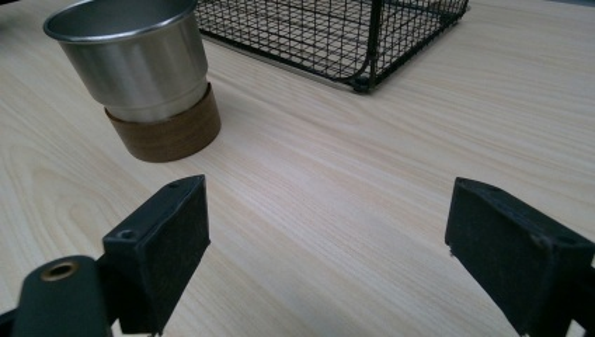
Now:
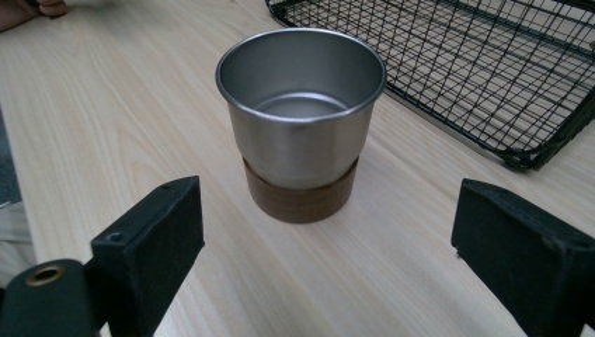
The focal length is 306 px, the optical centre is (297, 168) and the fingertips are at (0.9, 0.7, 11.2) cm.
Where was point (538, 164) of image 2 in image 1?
[372, 82]
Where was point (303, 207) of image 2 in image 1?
[164, 139]
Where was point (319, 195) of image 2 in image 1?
[176, 124]
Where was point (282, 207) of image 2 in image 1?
[146, 144]
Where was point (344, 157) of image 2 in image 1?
[185, 76]
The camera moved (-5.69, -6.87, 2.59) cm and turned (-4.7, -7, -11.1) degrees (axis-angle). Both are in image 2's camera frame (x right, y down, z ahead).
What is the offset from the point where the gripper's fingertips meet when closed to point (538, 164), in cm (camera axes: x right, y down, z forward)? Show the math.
Match in image 1: (372, 82)
Lens distortion: small
Without the rotation = (372, 82) rotated by (4.7, 7, 11.1) degrees = (434, 71)
Parallax in x = 434 − 538 = -104 px
Pixels from centre = 434 − 297 = 137 px
Depth = (focal length × move right − pixels from centre × move ahead) ÷ parallax = (306 × (-5.69) − 137 × 2.59) ÷ (-104) = (-1741.14 − 354.83) ÷ (-104) = -2095.97 ÷ (-104) = 20.2 cm
Right of the camera ≈ 16.1 cm
Down from the camera ≈ -0.2 cm
From the fingertips = (right, down, depth) − fingertips = (16.1, -0.2, 20.2) − (0.9, 0.7, 11.2) = (15.2, -0.9, 9.0) cm
Between the fingers? no
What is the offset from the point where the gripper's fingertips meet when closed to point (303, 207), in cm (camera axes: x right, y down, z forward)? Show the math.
Match in image 1: (164, 139)
Lens distortion: small
Without the rotation = (164, 139) rotated by (4.7, 7, 11.1) degrees = (215, 94)
Parallax in y = 94 − 207 = -113 px
Pixels from centre = 94 − 168 = -74 px
Depth = (focal length × move down − pixels from centre × move ahead) ÷ parallax = (306 × (-6.87) − (-74) × 2.59) ÷ (-113) = (-2102.22 − (-191.66)) ÷ (-113) = -1910.56 ÷ (-113) = 16.9 cm
Right of the camera = (x − centre x) × depth ÷ focal length = (303 − 297) × 16.9 ÷ 306 = 0.3 cm
Down from the camera = (y − centre y) × depth ÷ focal length = (207 − 168) × 16.9 ÷ 306 = 2.2 cm
From the fingertips = (right, down, depth) − fingertips = (0.3, 2.2, 16.9) − (0.9, 0.7, 11.2) = (-0.6, 1.5, 5.7) cm
Between the fingers? no
